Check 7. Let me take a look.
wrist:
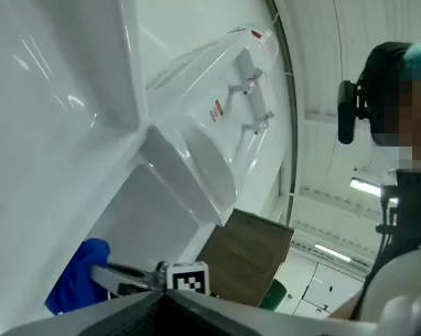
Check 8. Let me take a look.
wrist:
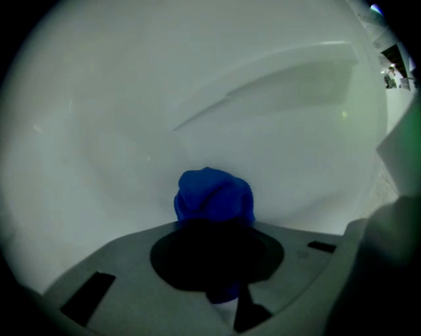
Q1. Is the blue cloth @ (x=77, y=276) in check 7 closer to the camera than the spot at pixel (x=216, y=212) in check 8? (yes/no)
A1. no

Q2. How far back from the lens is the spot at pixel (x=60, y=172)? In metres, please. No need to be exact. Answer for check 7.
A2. 0.12

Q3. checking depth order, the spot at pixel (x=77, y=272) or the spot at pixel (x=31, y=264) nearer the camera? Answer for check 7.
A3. spot at pixel (x=31, y=264)

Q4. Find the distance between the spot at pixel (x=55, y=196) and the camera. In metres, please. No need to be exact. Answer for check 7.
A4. 0.11

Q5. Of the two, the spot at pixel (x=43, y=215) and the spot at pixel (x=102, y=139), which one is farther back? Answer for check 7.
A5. spot at pixel (x=102, y=139)

